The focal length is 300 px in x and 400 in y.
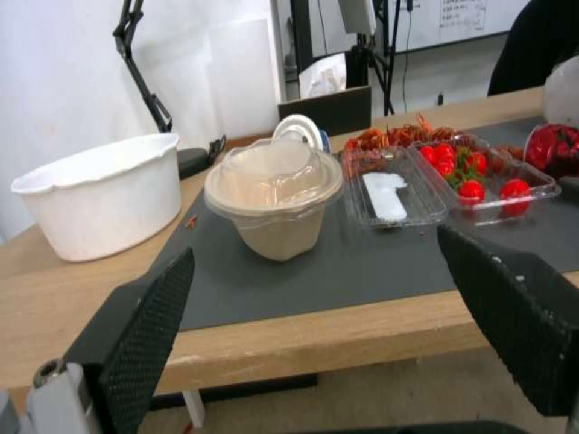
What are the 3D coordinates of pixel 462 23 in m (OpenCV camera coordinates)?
(1.393, -1.187, 2.344)

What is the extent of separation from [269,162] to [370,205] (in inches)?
5.28

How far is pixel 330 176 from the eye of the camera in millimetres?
315

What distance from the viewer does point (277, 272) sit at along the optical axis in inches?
12.56

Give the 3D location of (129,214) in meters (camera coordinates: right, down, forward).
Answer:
(-0.223, -0.005, 0.411)

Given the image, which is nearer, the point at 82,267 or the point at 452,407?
the point at 82,267

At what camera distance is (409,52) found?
2438 mm

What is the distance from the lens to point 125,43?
688 mm

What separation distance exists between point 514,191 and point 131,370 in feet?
1.191

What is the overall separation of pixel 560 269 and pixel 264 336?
9.92 inches

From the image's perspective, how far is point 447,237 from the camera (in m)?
0.112

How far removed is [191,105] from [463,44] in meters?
2.641

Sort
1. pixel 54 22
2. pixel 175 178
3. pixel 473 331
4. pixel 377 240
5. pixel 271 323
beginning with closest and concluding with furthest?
pixel 473 331 < pixel 271 323 < pixel 377 240 < pixel 175 178 < pixel 54 22

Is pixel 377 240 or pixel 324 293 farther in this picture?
pixel 377 240

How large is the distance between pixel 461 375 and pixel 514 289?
1.211 metres

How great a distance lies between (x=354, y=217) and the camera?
1.105ft

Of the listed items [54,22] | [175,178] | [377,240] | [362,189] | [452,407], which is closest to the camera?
[377,240]

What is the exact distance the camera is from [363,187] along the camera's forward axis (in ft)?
1.343

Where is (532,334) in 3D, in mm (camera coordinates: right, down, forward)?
(61, 22, 73)

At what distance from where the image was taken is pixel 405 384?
1069 millimetres

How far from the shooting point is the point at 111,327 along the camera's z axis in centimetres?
7.7

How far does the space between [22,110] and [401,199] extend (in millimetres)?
1030

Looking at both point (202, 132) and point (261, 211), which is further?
point (202, 132)
